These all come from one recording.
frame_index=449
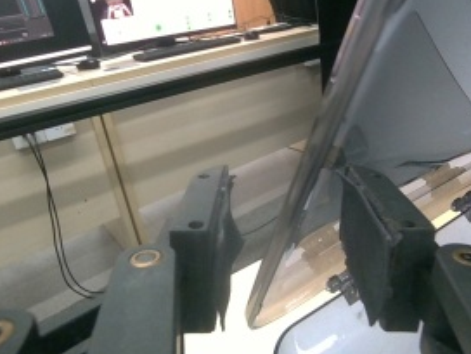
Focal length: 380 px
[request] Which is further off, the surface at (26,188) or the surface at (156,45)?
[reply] The surface at (156,45)
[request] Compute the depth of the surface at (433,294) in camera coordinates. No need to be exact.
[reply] ~0.07m
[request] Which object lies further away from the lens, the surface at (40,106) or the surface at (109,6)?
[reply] The surface at (109,6)
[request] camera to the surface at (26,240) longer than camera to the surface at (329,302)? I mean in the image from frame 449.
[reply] Yes
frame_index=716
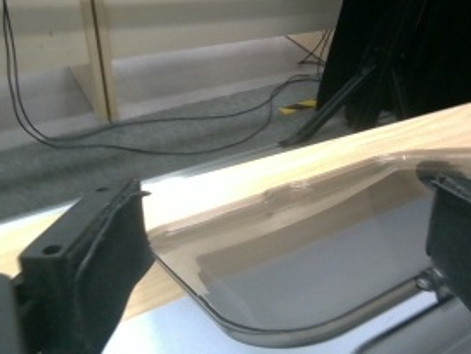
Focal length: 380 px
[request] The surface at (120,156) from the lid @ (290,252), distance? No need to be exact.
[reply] ~1.14m
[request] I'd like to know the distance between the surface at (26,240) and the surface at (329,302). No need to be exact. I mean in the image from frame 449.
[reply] ~1.25m
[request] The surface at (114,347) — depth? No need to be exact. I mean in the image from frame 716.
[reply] ~0.17m
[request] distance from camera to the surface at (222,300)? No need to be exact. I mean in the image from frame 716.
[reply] ~0.19m
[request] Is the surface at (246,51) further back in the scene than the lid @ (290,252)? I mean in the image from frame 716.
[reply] Yes
